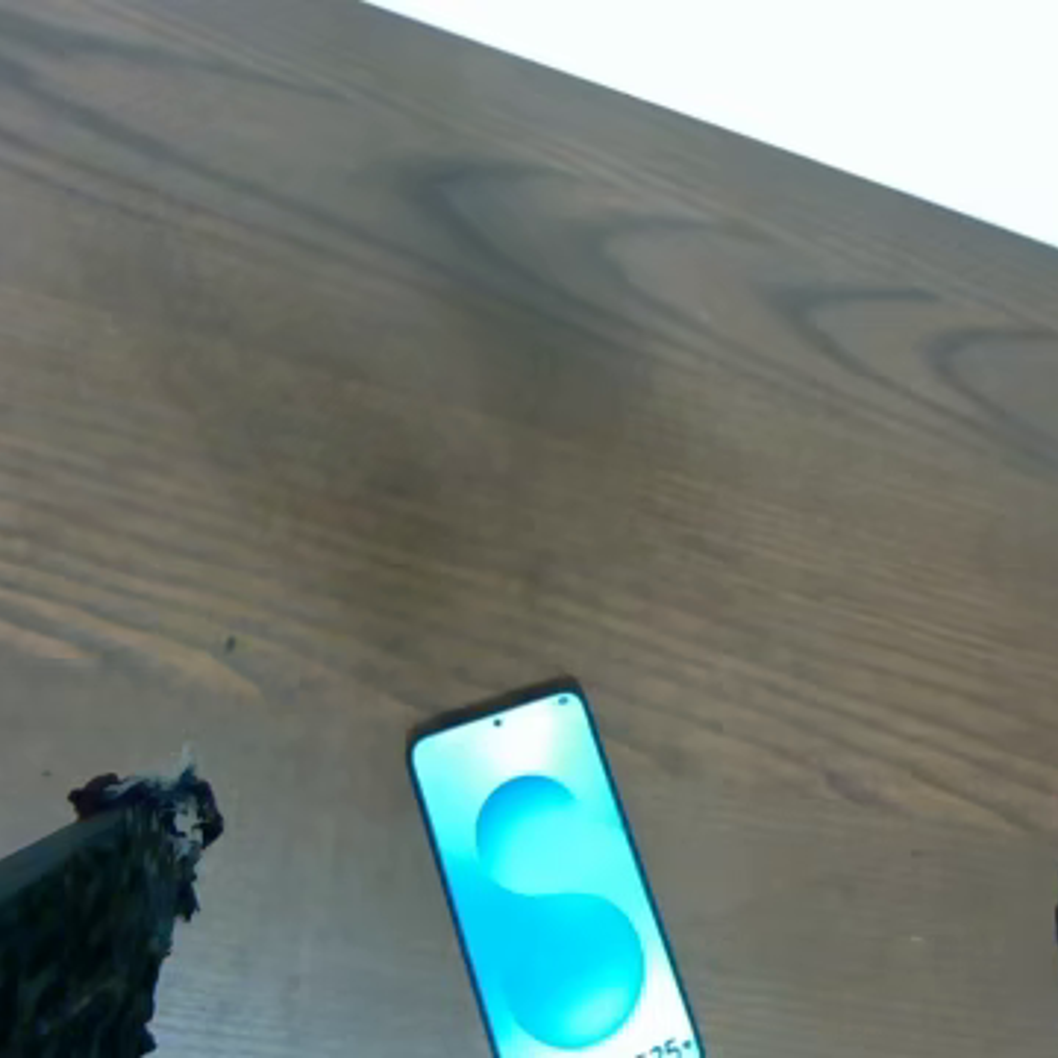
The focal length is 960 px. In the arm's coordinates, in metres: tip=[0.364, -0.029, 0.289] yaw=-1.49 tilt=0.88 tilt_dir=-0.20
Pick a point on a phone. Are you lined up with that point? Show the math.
Phone: at (515, 789)
Spot straight below the gripper: (384, 893)
Offset right in the picture ≈ 0.046 m
Offset up in the picture ≈ 0.039 m
Picture right, in the arm's axes = (cos(yaw), sin(yaw)) = (cos(-1.49), sin(-1.49)) = (0.081, -0.997)
Picture up, in the arm's axes = (-sin(yaw), cos(yaw)) = (0.997, 0.081)
Move = offset right × picture right + offset up × picture up = 0.046 × (0.081, -0.997) + 0.039 × (0.997, 0.081) = (0.043, -0.043) m
New position = tip + move = (0.364, -0.029) + (0.043, -0.043) = (0.407, -0.072) m
Length of the move = √(0.043² + (-0.043)²) = 0.061 m
Lined up (within 0.02 m)? 0.061 ≥ 0.02, so no
